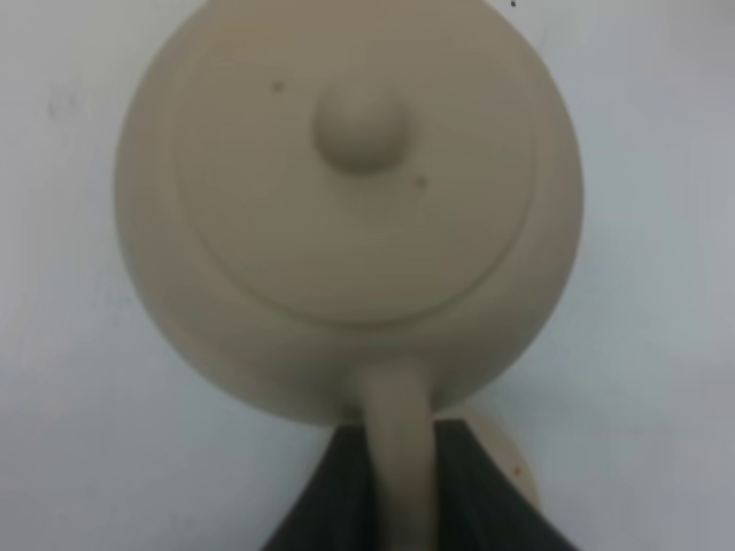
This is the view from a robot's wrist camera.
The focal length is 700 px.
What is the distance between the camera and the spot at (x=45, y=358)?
271 millimetres.
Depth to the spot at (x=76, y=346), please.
275 millimetres.
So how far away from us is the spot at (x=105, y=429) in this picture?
275 millimetres.
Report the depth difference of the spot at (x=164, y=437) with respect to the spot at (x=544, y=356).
-69 millimetres.
